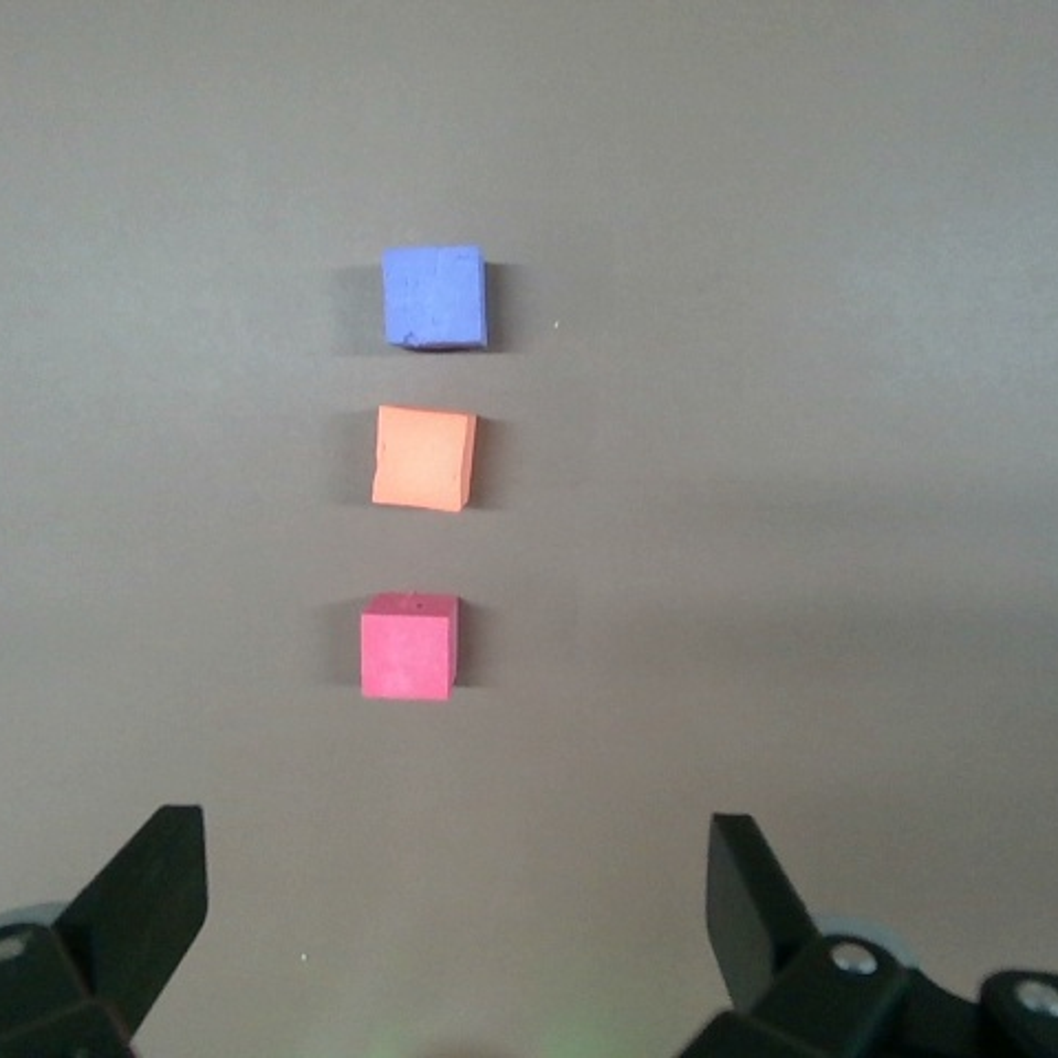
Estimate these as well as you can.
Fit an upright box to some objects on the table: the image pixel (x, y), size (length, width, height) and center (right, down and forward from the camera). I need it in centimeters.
1. pink cube: [408, 640], [6.7, 6.4, 5.3], [-8.0, 8.0, 60.7] cm

